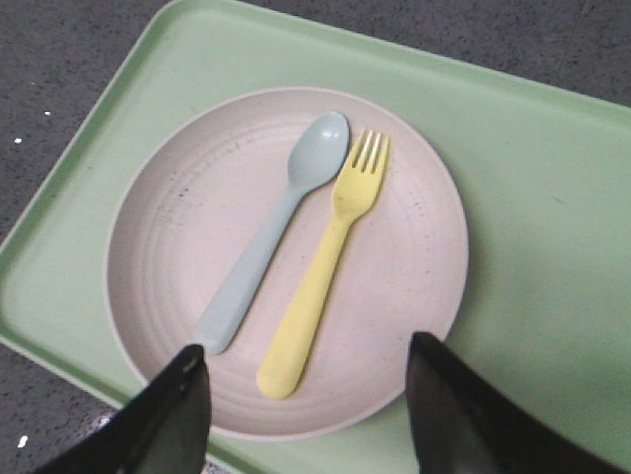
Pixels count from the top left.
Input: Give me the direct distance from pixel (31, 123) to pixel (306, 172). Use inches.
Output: The real-world distance between pixel (31, 123) and pixel (306, 172) is approximately 8.1 inches.
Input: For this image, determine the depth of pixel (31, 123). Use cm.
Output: In camera coordinates, pixel (31, 123) has a depth of 37.1 centimetres.
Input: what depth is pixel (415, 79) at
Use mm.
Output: Relative to the camera, pixel (415, 79) sits at a depth of 341 millimetres.
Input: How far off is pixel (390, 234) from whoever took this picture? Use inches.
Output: Pixel (390, 234) has a depth from the camera of 12.2 inches.
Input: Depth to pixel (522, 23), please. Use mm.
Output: Pixel (522, 23) sits 349 millimetres from the camera.
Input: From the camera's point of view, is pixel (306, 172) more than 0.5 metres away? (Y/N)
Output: N
